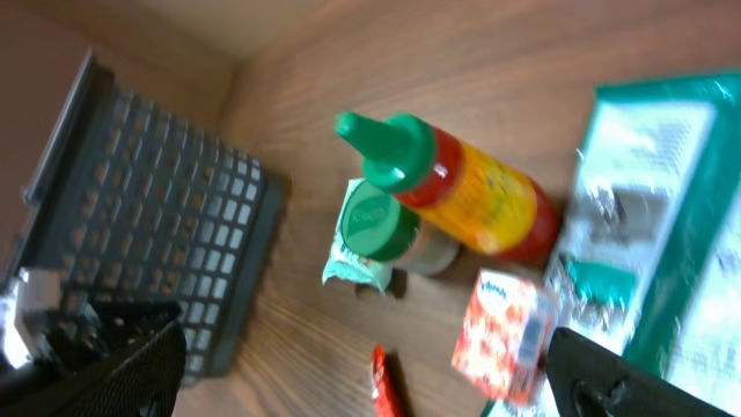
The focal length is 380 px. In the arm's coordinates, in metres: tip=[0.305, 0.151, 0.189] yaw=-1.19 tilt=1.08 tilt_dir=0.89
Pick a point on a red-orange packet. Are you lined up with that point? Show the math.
Red-orange packet: pixel (384, 395)
Spot straight below the gripper: (590, 372)
Offset right in the picture ≈ -0.160 m
Offset up in the picture ≈ -0.016 m
Picture right, in the arm's axes = (cos(yaw), sin(yaw)) = (cos(-1.19), sin(-1.19)) = (0.372, -0.928)
Picture up, in the arm's axes = (-sin(yaw), cos(yaw)) = (0.928, 0.372)
Move = offset right × picture right + offset up × picture up = -0.160 × (0.372, -0.928) + (-0.016) × (0.928, 0.372) = (-0.074, 0.143) m
Goal = tip + move = (0.305, 0.151) + (-0.074, 0.143) = (0.231, 0.294) m
Distance to move = √((-0.074)² + 0.143²) = 0.161 m
Lined up (within 0.02 m)? 0.161 ≥ 0.02, so no
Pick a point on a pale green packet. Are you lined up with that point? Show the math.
Pale green packet: pixel (349, 266)
Spot straight below the gripper: (590, 372)
Offset right in the picture ≈ -0.183 m
Offset up in the picture ≈ 0.096 m
Picture right, in the arm's axes = (cos(yaw), sin(yaw)) = (cos(-1.19), sin(-1.19)) = (0.372, -0.928)
Picture up, in the arm's axes = (-sin(yaw), cos(yaw)) = (0.928, 0.372)
Move = offset right × picture right + offset up × picture up = -0.183 × (0.372, -0.928) + 0.096 × (0.928, 0.372) = (0.021, 0.206) m
Goal = tip + move = (0.305, 0.151) + (0.021, 0.206) = (0.326, 0.357) m
Distance to move = √(0.021² + 0.206²) = 0.207 m
Lined up (within 0.02 m)? 0.207 ≥ 0.02, so no
